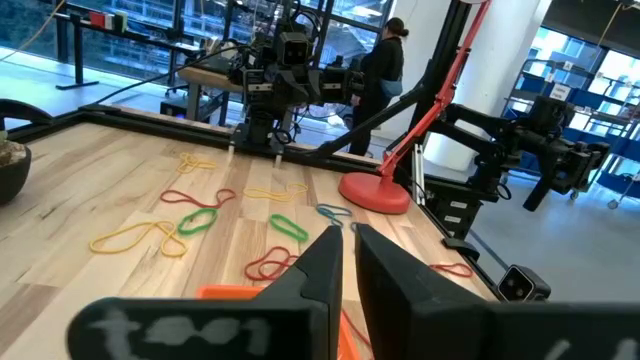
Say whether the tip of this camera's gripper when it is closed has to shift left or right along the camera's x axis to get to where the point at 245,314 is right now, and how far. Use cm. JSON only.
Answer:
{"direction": "left", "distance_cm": 1.8}

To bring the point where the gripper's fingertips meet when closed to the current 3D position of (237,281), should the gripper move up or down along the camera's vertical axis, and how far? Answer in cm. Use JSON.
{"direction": "down", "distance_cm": 8.7}

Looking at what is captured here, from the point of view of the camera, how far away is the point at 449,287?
6.5 centimetres

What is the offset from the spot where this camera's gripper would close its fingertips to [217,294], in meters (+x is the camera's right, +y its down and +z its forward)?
(-0.092, 0.067, 0.142)

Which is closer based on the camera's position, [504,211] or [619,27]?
[504,211]

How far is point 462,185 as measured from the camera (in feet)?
2.857

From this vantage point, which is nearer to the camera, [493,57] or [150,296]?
[150,296]

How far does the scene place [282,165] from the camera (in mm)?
729

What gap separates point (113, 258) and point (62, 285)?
0.050 meters

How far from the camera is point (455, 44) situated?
27.78 inches

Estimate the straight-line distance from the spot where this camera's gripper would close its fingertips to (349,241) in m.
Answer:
0.392

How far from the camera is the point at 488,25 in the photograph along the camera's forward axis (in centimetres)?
395.9

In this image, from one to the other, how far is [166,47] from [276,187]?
4.339m

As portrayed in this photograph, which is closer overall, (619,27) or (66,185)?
(66,185)

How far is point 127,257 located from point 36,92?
14.947ft

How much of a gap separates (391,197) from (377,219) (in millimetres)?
75

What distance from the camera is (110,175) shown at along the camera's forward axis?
492 mm

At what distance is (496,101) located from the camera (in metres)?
4.276

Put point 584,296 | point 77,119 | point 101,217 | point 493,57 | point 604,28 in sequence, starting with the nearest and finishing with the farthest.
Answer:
point 101,217 < point 77,119 < point 584,296 < point 493,57 < point 604,28

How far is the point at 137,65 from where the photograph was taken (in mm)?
4471

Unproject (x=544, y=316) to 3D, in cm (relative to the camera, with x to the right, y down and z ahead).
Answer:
(2.5, 1.5, 3.6)

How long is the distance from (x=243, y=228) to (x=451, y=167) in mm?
4315

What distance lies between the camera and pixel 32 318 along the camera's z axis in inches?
10.00

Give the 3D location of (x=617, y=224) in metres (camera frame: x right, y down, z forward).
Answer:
(4.057, 0.562, 4.399)

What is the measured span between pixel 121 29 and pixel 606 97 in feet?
21.246

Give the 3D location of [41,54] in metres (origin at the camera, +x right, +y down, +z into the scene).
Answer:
(-3.814, -1.755, 4.358)

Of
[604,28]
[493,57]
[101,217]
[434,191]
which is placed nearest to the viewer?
[101,217]
